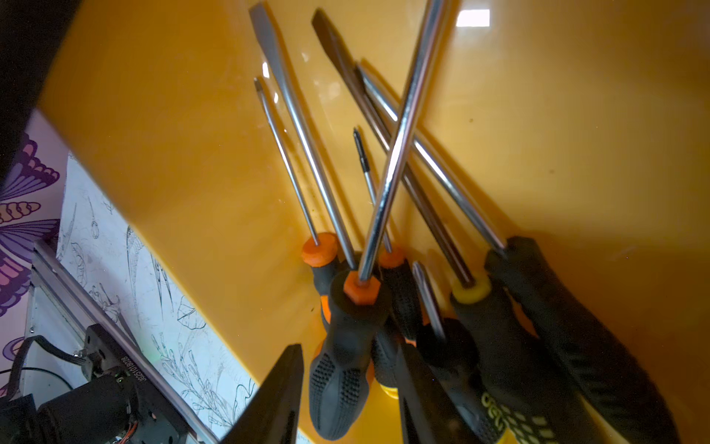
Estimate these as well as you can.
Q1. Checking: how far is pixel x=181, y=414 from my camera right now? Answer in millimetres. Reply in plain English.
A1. The range from the camera to pixel x=181, y=414 is 265 millimetres.

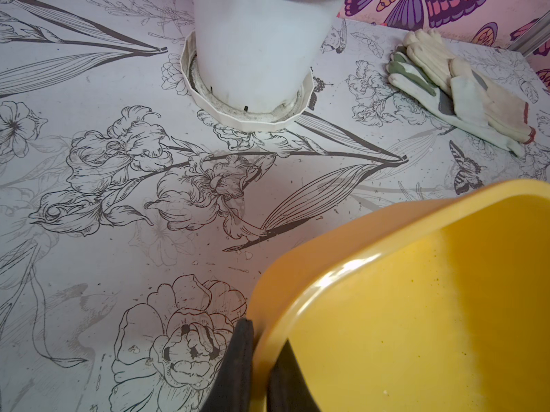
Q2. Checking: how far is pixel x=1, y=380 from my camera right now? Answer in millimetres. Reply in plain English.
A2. The range from the camera to pixel x=1, y=380 is 144 millimetres.

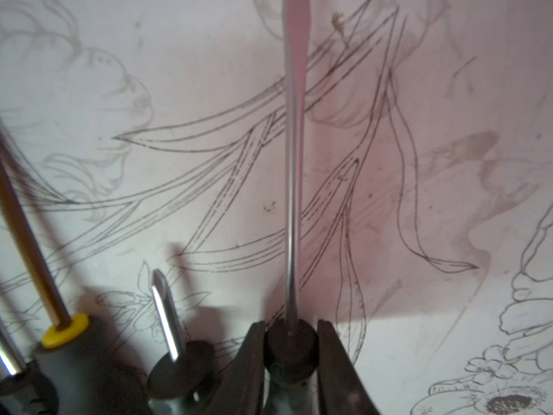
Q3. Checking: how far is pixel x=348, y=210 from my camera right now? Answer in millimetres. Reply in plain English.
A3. The range from the camera to pixel x=348, y=210 is 84 millimetres.

